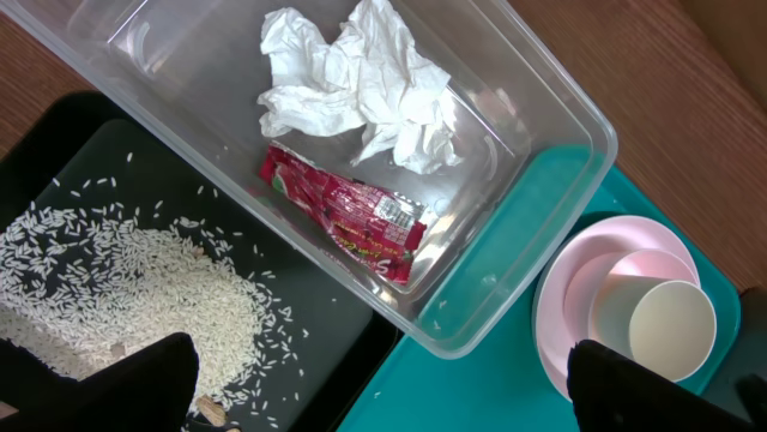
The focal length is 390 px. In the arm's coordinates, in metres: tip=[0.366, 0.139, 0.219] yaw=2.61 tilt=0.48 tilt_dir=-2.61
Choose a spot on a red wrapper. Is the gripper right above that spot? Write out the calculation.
Red wrapper: at (363, 214)
Where the gripper would land: (327, 266)
Gap right in the picture ≈ 0.036 m
Gap up in the picture ≈ 0.027 m
Picture right, in the arm's axes = (cos(yaw), sin(yaw)) = (cos(2.61), sin(2.61)) = (-0.862, 0.507)
Picture up, in the arm's axes = (-sin(yaw), cos(yaw)) = (-0.507, -0.862)
Move = gap right × picture right + gap up × picture up = 0.036 × (-0.862, 0.507) + 0.027 × (-0.507, -0.862) = (-0.045, -0.005) m
Target = tip + move = (0.366, 0.139) + (-0.045, -0.005) = (0.321, 0.134) m
Distance to move = √((-0.045)² + (-0.005)²) = 0.045 m
Lined up (within 0.02 m)? 0.045 ≥ 0.02, so no
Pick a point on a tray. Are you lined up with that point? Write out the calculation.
Tray: at (485, 391)
Where the gripper would land: (327, 266)
Gap right in the picture ≈ 0.155 m
Gap up in the picture ≈ -0.137 m
Picture right, in the arm's axes = (cos(yaw), sin(yaw)) = (cos(2.61), sin(2.61)) = (-0.862, 0.507)
Picture up, in the arm's axes = (-sin(yaw), cos(yaw)) = (-0.507, -0.862)
Move = gap right × picture right + gap up × picture up = 0.155 × (-0.862, 0.507) + (-0.137) × (-0.507, -0.862) = (-0.064, 0.197) m
Target = tip + move = (0.366, 0.139) + (-0.064, 0.197) = (0.302, 0.336) m
Distance to move = √((-0.064)² + 0.197²) = 0.207 m
Lined up (within 0.02 m)? 0.207 ≥ 0.02, so no
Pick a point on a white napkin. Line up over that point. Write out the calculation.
White napkin: at (352, 83)
Where the gripper would land: (327, 266)
Gap right in the picture ≈ 0.021 m
Gap up in the picture ≈ 0.117 m
Picture right, in the arm's axes = (cos(yaw), sin(yaw)) = (cos(2.61), sin(2.61)) = (-0.862, 0.507)
Picture up, in the arm's axes = (-sin(yaw), cos(yaw)) = (-0.507, -0.862)
Move = gap right × picture right + gap up × picture up = 0.021 × (-0.862, 0.507) + 0.117 × (-0.507, -0.862) = (-0.077, -0.090) m
Target = tip + move = (0.366, 0.139) + (-0.077, -0.090) = (0.289, 0.049) m
Distance to move = √((-0.077)² + (-0.090)²) = 0.118 m
Lined up before moving (within 0.02 m)? 0.118 ≥ 0.02, so no
